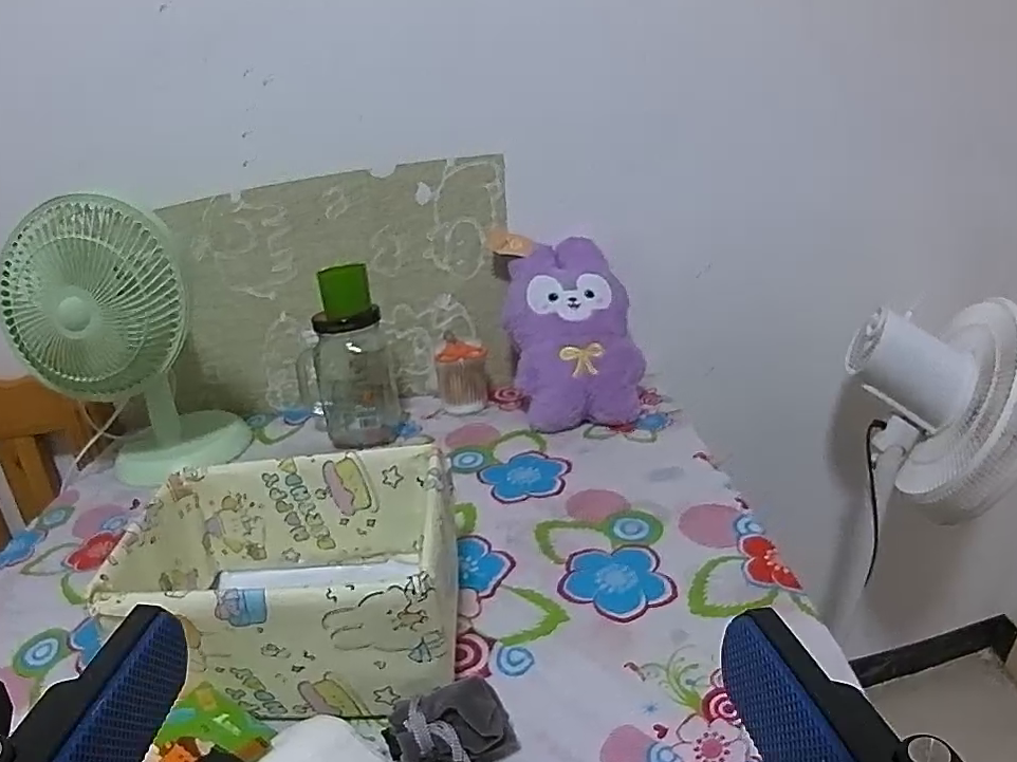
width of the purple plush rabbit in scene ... 12.0 centimeters.
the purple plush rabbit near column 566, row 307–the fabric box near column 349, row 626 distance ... 45.6 centimeters.
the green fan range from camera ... 53.3 centimeters.
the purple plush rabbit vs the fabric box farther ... The purple plush rabbit.
